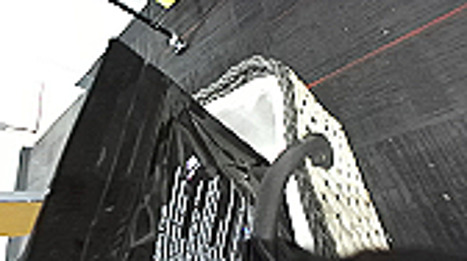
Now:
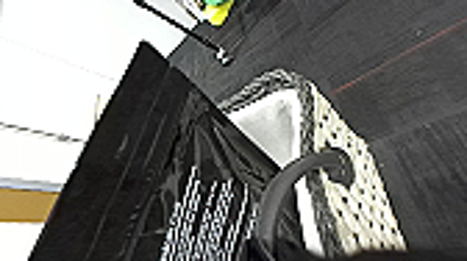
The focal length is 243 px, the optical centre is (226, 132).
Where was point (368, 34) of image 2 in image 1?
[333, 30]
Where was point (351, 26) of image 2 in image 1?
[315, 18]
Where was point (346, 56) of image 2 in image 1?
[309, 53]
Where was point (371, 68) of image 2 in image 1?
[335, 68]
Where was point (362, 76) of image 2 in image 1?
[327, 76]
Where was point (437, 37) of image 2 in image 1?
[404, 39]
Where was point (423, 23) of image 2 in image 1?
[391, 22]
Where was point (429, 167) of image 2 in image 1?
[390, 183]
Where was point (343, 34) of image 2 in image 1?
[306, 27]
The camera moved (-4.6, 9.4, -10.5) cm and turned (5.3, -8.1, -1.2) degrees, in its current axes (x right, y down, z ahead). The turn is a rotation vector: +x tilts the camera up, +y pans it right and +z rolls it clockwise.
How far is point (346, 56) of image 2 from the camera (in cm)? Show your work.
In image 1: (309, 53)
Lens distortion: small
Corrected for the turn = (309, 53) rotated by (-5.3, 8.1, 1.2) degrees = (348, 75)
Parallax in y = 75 - 56 = 19 px
Pixels from centre = 75 - 132 = -57 px
Depth = (focal length × move down - pixels from centre × move ahead) / parallax = (243 × 9.4 - (-57) × (-10.5)) / 19 = (2284.2 - 598.5) / 19 = 1685.7 / 19 = 88.7 cm
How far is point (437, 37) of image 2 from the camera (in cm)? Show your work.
In image 1: (404, 39)
Lens distortion: small
Corrected for the turn = (404, 39) rotated by (-5.3, 8.1, 1.2) degrees = (458, 59)
Parallax in y = 59 - 37 = 22 px
Pixels from centre = 59 - 132 = -73 px
Depth = (focal length × move down - pixels from centre × move ahead) / parallax = (243 × 9.4 - (-73) × (-10.5)) / 22 = (2284.2 - 766.5) / 22 = 1517.7 / 22 = 69.0 cm
